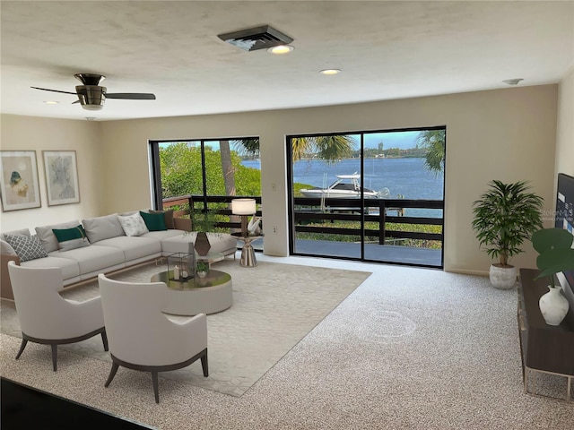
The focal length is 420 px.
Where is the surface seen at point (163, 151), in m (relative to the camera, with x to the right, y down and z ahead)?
(-2.49, -1.28, 8.44)

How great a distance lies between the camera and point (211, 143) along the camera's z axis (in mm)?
7953

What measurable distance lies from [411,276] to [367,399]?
3.27m

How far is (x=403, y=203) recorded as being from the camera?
6539 mm

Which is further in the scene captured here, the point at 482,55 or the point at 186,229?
the point at 186,229

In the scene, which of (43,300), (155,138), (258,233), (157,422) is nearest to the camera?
(157,422)

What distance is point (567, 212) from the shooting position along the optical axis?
144 inches

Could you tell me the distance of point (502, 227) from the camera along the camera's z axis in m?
5.03

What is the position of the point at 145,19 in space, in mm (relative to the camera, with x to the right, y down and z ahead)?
(-796, -1105, 2357)

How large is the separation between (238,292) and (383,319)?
1.92 meters

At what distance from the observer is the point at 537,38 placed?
2945 millimetres

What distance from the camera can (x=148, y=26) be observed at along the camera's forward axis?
8.14ft

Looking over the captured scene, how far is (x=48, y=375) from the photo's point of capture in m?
3.36

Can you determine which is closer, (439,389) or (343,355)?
(439,389)

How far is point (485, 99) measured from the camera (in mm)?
5590

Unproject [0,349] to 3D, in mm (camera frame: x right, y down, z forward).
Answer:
(-2650, 1248, 3867)

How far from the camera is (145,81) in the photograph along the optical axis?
4.27m

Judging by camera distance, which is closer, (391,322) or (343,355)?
(343,355)

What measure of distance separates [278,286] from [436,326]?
2170 millimetres

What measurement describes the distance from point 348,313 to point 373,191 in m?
2.68

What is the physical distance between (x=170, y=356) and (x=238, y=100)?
12.6ft

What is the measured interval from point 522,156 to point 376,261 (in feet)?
8.54

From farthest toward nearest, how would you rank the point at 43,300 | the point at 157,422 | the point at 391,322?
the point at 391,322
the point at 43,300
the point at 157,422
